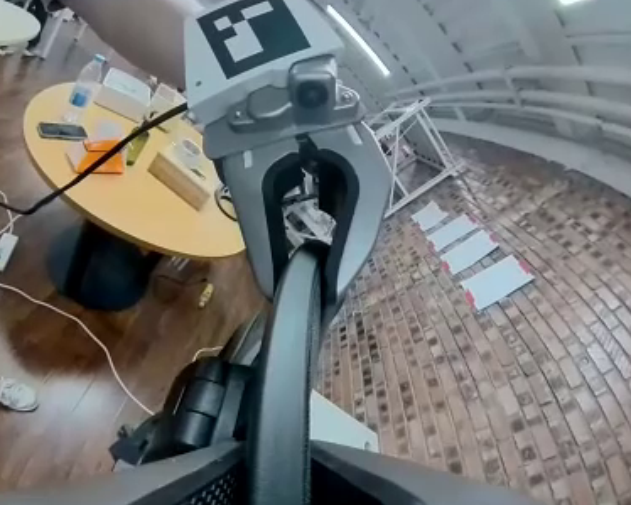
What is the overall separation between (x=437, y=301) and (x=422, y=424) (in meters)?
0.61

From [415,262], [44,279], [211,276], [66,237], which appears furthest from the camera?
[211,276]

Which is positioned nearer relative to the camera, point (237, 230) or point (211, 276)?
point (237, 230)

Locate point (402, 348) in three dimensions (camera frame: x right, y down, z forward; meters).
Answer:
(0.428, 0.441, 1.145)

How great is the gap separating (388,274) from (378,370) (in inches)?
27.42

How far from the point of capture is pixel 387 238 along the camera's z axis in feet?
6.59

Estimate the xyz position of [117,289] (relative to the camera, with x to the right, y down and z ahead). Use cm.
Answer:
(-99.1, 14.1, 104.4)

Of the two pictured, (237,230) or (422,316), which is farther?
(422,316)

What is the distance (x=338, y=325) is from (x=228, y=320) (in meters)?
0.74

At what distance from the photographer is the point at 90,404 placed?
646 millimetres

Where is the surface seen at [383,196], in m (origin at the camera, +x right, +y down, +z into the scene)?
(0.040, -0.033, 0.151)

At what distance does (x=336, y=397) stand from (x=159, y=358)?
93.5cm

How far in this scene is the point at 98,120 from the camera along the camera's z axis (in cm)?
66.5

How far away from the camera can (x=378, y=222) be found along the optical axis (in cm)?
14.9

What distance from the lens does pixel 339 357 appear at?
1366 mm

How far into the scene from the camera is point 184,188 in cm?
78.2

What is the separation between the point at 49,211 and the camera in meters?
0.96

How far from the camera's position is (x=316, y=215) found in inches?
95.33

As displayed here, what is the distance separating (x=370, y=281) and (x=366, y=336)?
0.47 m

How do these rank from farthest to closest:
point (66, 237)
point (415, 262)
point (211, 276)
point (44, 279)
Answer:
point (211, 276) → point (415, 262) → point (66, 237) → point (44, 279)

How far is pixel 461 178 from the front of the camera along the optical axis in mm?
1941

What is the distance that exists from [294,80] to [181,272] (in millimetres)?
1643

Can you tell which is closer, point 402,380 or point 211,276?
point 402,380
